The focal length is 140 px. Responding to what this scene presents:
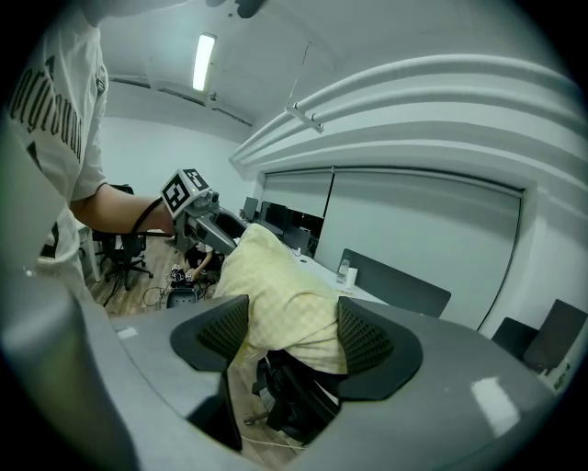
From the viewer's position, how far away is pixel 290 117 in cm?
100.9

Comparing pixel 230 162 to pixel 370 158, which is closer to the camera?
pixel 370 158

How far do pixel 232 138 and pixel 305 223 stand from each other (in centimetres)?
290.3

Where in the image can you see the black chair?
[299,401]

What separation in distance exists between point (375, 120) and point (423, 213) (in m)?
0.816

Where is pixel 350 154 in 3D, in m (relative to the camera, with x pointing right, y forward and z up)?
(0.512, 1.145, 0.727)

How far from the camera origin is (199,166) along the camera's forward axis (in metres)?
2.562

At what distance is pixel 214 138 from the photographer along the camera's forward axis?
2.578 m

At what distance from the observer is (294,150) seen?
169.4 centimetres

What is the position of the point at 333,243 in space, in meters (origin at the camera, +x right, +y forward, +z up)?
(0.407, 1.474, -0.123)

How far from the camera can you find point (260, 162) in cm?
254.8

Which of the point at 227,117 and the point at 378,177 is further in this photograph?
the point at 227,117

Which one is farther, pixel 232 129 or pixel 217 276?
pixel 232 129

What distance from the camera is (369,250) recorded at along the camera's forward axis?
3.812ft

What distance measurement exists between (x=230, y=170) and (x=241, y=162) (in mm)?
333

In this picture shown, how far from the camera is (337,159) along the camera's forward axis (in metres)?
1.268

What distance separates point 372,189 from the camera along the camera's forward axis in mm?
1157

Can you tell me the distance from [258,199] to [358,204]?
2.112 m
